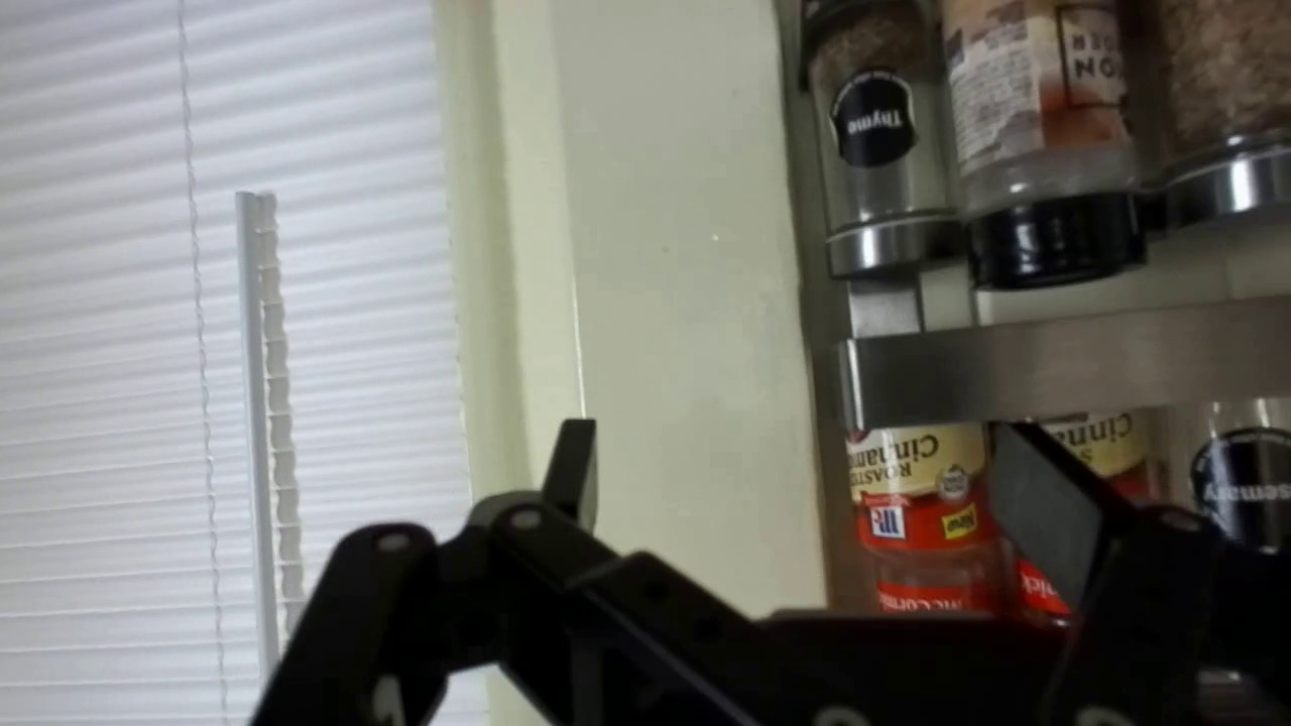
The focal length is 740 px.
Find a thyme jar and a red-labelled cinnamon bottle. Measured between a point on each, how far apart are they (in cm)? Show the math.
Thyme jar: at (877, 132), depth ≈ 22.5 cm
Red-labelled cinnamon bottle: at (924, 513), depth ≈ 22.3 cm
Offset across the image ≈ 11.6 cm
Depth offset = 22.5 − 22.3 = 0.2 cm
Distance = √(offset across the image² + depth offset²) = √(11.6² + 0.2²) = 11.6 cm
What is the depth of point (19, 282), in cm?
47.3
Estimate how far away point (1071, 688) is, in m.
0.074
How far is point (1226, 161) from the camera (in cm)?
18.3
